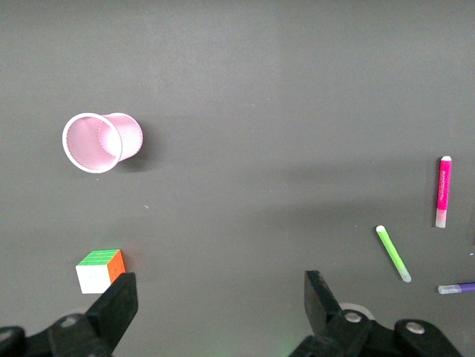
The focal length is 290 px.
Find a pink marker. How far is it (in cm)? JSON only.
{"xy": [442, 190], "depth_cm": 50.7}
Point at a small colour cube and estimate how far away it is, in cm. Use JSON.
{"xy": [101, 270], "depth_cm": 52.8}
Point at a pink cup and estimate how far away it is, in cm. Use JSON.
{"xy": [101, 141], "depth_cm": 49.5}
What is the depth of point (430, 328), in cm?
9.6
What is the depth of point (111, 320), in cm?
12.2
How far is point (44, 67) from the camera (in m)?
0.490
